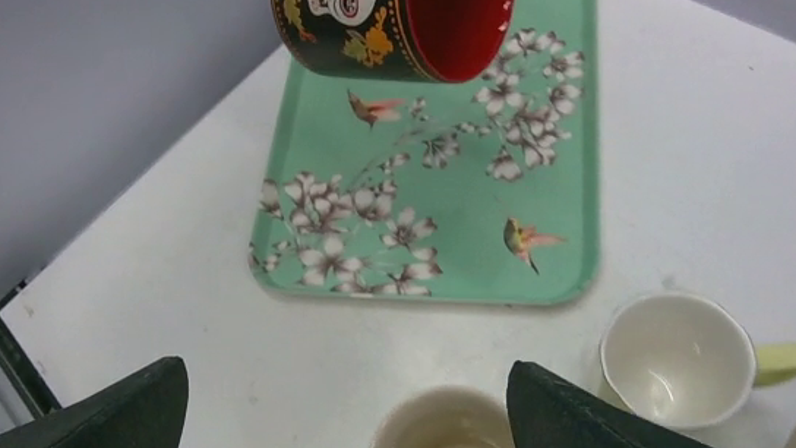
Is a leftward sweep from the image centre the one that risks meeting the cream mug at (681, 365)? no
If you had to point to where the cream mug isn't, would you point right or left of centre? left
